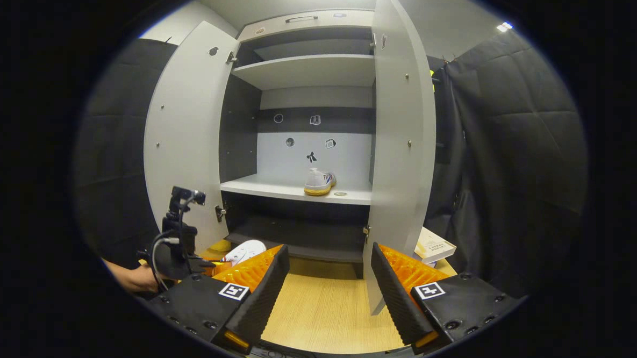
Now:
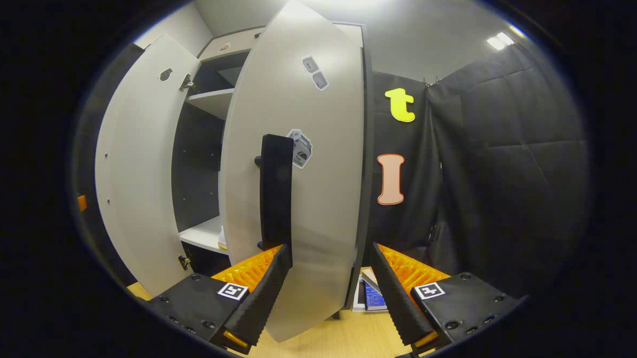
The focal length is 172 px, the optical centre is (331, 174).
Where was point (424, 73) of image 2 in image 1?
[442, 51]
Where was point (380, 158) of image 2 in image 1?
hidden
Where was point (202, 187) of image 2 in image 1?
[243, 145]
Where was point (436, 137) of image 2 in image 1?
[458, 108]
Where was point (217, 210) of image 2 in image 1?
[255, 168]
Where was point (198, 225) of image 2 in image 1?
[238, 179]
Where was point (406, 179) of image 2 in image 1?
hidden
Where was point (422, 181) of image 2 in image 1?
[447, 149]
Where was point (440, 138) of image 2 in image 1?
[462, 108]
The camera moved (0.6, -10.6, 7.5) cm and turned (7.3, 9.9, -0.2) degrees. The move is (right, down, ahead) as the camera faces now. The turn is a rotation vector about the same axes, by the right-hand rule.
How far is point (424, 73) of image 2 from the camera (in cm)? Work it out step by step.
Match in image 1: (442, 51)
Lens distortion: too large to triangulate
Estimated depth ≈ 102.5 cm
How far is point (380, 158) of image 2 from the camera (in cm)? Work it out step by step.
Match in image 1: hidden, so can't triangulate
Estimated depth ≈ 92.9 cm
